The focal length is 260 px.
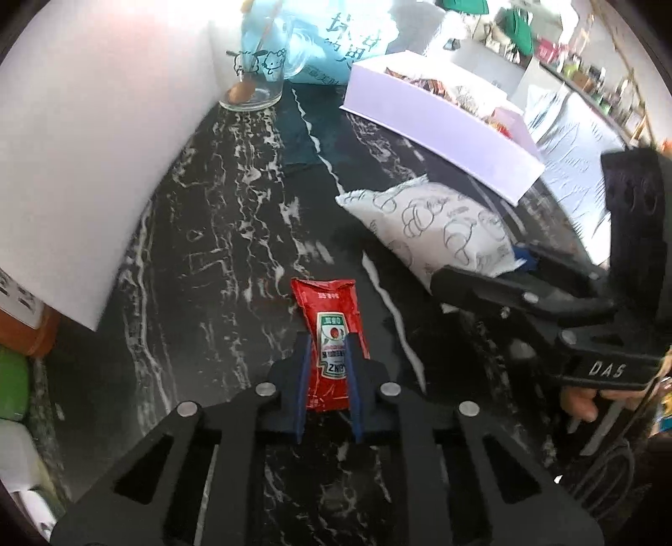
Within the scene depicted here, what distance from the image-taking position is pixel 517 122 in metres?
0.280

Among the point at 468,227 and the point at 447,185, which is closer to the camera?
the point at 468,227

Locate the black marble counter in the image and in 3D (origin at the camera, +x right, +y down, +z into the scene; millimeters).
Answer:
[219, 261], at (-65, -5, 145)

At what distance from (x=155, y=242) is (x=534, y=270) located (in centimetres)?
25.7

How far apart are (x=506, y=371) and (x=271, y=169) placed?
0.228 metres

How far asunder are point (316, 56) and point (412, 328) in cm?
30.8

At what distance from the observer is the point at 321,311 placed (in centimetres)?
13.1

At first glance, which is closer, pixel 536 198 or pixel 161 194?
pixel 161 194

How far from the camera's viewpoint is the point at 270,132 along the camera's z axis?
21.2 centimetres

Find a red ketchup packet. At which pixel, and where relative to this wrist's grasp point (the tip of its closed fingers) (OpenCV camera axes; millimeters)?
(330, 332), offset (1, -4, -6)

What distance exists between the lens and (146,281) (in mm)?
130

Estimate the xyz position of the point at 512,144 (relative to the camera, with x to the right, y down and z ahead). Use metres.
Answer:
(0.175, -0.119, 0.177)

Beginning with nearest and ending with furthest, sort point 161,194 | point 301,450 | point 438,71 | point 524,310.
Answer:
point 524,310, point 301,450, point 161,194, point 438,71

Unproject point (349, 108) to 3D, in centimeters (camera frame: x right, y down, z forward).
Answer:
(2.4, -17.6, 24.4)

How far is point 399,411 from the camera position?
66 mm

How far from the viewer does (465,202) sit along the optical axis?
0.426ft

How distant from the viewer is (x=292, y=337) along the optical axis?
13.0 centimetres

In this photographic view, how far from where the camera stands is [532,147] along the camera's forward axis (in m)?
0.209

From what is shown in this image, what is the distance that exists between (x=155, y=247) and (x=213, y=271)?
0.159 feet
